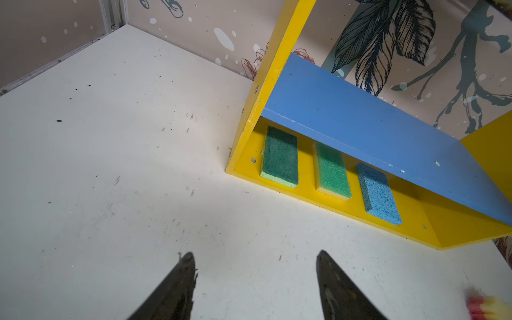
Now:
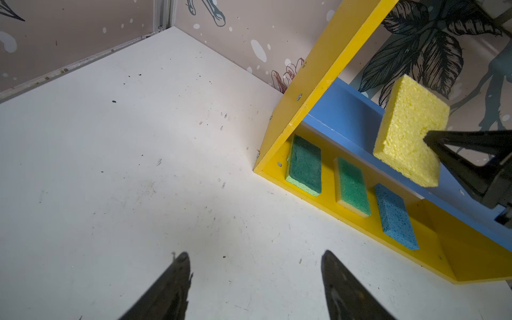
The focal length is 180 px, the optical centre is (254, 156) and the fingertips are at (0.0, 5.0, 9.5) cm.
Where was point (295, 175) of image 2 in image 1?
[268, 170]
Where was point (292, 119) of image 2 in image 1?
[250, 115]
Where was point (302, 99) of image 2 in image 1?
[257, 92]
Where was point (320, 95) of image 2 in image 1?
[272, 87]
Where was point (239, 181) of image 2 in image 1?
[209, 185]
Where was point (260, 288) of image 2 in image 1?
[237, 295]
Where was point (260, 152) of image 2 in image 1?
[231, 151]
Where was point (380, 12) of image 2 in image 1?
out of view
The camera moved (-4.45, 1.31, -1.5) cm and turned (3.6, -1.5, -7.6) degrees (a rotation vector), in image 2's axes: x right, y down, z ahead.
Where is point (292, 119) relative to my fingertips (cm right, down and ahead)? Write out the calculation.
Same point in image 1: (250, 115)
Lens distortion: small
Without the rotation = (250, 115) rotated by (-3.6, 1.5, 7.6) degrees = (259, 127)
Parallax in x = 259 - 292 = -33 px
Pixels from centre = 259 - 254 = 5 px
Depth = (focal length * move right - pixels from centre * move ahead) / parallax = (180 * (-4.45) - 5 * (-1.5)) / (-33) = (-801 - (-7.5)) / (-33) = -793.5 / (-33) = 24.0 cm
Right of the camera ~ 5.1 cm
Down from the camera ~ -4.6 cm
Offset = (right, down, depth) - fingertips = (5.1, -4.6, 24.0) - (0.0, 5.0, 9.5) = (5.1, -9.6, 14.5) cm
Would the fingertips close on that exact spot? no
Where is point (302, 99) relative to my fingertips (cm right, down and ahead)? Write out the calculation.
Same point in image 1: (257, 92)
Lens distortion: small
Without the rotation = (257, 92) rotated by (-3.6, 1.5, 7.6) degrees = (269, 106)
Parallax in x = 269 - 302 = -33 px
Pixels from centre = 269 - 254 = 15 px
Depth = (focal length * move right - pixels from centre * move ahead) / parallax = (180 * (-4.45) - 15 * (-1.5)) / (-33) = (-801 - (-22.5)) / (-33) = -778.5 / (-33) = 23.6 cm
Right of the camera ~ 6.2 cm
Down from the camera ~ -7.0 cm
Offset = (right, down, depth) - fingertips = (6.2, -7.0, 23.6) - (0.0, 5.0, 9.5) = (6.2, -12.0, 14.1) cm
Would the fingertips close on that exact spot? no
